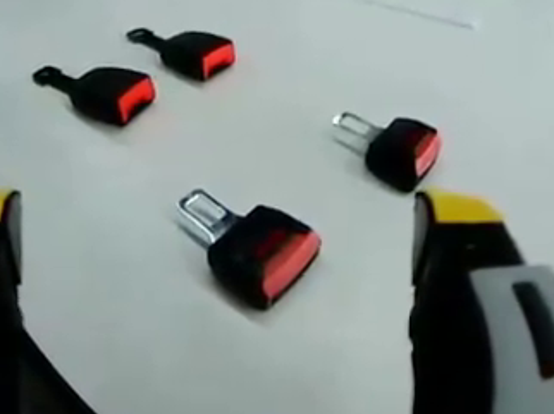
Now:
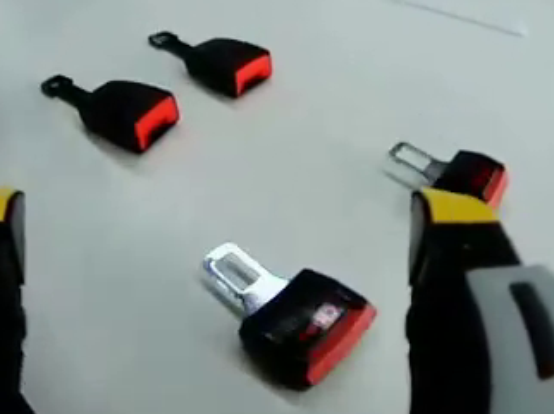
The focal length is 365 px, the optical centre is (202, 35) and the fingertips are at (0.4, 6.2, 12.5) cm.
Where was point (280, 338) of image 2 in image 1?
[238, 256]
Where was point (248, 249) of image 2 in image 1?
[213, 194]
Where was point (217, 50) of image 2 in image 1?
[187, 41]
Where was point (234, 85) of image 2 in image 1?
[202, 69]
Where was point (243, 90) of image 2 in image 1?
[210, 74]
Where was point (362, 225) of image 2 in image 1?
[314, 178]
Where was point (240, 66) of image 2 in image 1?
[206, 53]
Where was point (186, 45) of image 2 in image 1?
[160, 39]
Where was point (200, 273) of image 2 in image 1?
[174, 216]
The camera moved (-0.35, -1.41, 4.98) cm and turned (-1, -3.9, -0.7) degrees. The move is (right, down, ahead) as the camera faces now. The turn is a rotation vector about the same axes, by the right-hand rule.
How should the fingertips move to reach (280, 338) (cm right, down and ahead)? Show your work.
Match in image 1: (238, 256)
Lens distortion: too large to triangulate
Depth by eye ≈ 10.8 cm
Right of the camera ≈ 3.2 cm
Down from the camera ≈ 12.4 cm
From the fingertips = (right, down, depth) − fingertips = (3.2, 12.4, 10.8) − (0.4, 6.2, 12.5) = (2.8, 6.2, -1.7) cm
If I closed now, would that point be between the fingertips? no
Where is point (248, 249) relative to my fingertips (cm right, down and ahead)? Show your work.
Match in image 1: (213, 194)
Lens distortion: too large to triangulate
Depth by eye ≈ 17.7 cm
Right of the camera ≈ 2.6 cm
Down from the camera ≈ 12.0 cm
From the fingertips = (right, down, depth) − fingertips = (2.6, 12.0, 17.7) − (0.4, 6.2, 12.5) = (2.2, 5.8, 5.2) cm
If I closed now, would that point be between the fingertips? no
